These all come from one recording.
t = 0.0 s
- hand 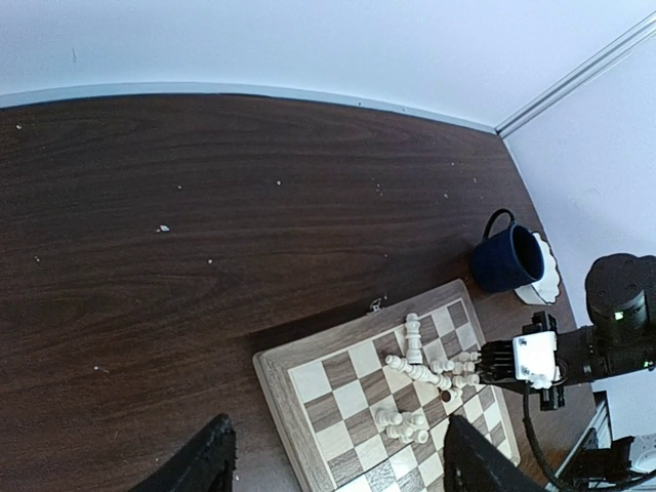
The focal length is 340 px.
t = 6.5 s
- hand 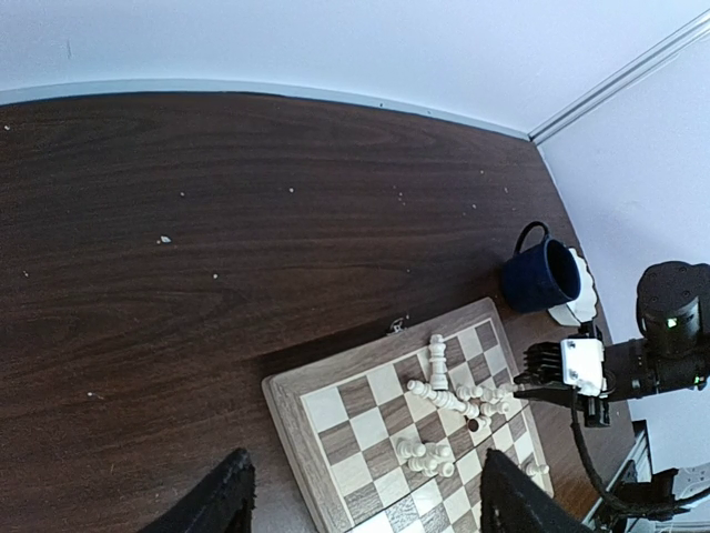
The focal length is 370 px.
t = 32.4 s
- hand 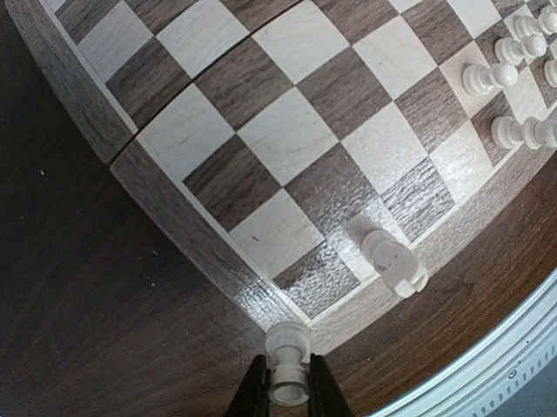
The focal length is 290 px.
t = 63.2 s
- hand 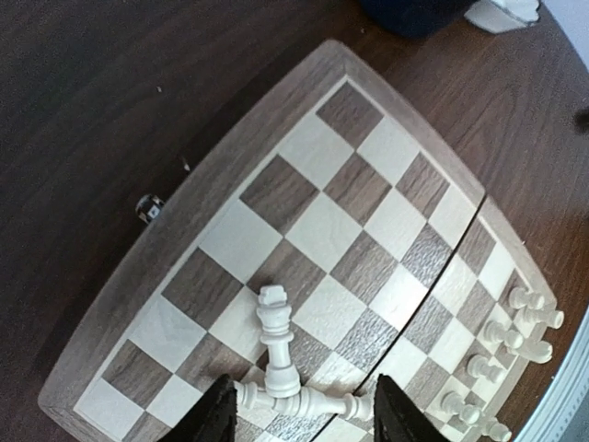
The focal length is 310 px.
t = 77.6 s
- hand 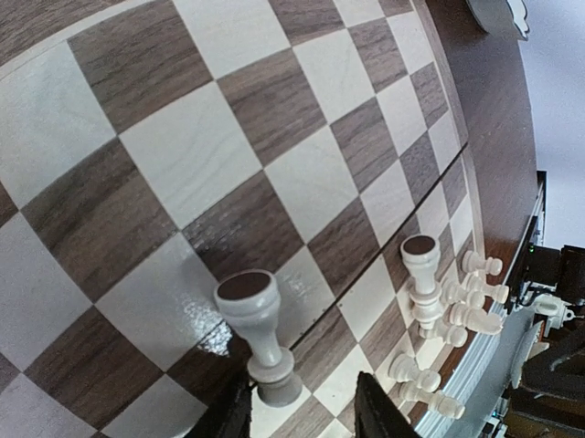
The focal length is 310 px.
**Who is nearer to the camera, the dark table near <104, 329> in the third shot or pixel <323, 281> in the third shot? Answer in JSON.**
{"value": "pixel <323, 281> in the third shot"}

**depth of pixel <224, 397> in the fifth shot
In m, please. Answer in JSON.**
{"value_m": 0.074}

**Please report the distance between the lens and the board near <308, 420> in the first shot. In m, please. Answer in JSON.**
{"value_m": 0.278}

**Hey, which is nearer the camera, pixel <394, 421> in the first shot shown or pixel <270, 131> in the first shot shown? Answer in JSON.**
{"value": "pixel <394, 421> in the first shot shown"}

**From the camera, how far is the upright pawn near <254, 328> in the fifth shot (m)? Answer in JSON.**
{"value_m": 0.077}

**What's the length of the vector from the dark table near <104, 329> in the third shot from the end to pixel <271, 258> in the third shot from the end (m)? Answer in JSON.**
{"value_m": 0.135}

